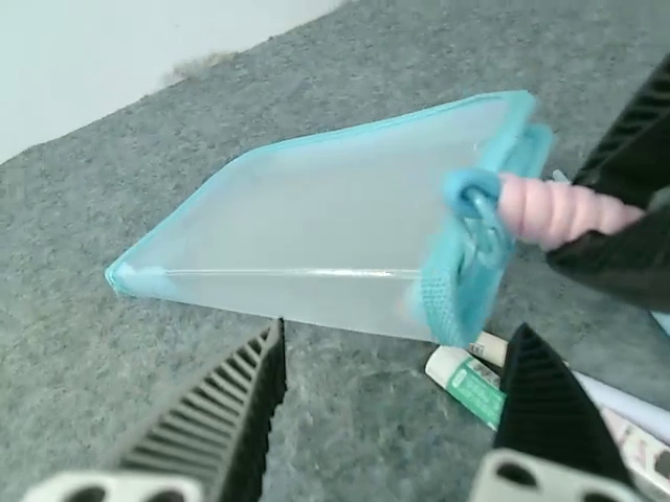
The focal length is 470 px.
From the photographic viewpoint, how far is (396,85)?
306mm

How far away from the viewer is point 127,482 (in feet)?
0.237

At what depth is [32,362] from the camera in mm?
264

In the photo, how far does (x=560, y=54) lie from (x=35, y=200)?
361mm

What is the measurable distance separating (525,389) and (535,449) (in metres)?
0.018

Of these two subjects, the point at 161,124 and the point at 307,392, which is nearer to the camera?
the point at 307,392

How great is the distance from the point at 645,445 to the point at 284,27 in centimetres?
37.4

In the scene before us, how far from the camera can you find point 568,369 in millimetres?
105

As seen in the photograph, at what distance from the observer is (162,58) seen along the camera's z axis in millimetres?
381

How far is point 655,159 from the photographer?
0.375 ft

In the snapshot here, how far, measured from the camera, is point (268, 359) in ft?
0.354

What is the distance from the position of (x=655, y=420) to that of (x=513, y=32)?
0.239 m

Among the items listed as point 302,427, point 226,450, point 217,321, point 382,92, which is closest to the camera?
point 226,450

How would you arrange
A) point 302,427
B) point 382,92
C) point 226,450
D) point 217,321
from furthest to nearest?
point 382,92
point 217,321
point 302,427
point 226,450

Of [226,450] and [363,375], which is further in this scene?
[363,375]

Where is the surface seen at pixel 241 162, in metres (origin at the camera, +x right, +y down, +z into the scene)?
(-0.060, -0.060, 0.307)

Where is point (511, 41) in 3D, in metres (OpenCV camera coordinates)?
(0.110, -0.133, 0.296)

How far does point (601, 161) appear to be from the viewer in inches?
4.80

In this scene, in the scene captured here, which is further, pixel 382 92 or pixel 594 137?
pixel 382 92

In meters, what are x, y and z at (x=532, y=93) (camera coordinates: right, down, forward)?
(0.113, -0.092, 0.272)

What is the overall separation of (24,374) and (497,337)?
0.821ft

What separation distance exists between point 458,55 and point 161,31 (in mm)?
230

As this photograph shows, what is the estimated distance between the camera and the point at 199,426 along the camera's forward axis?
0.087m
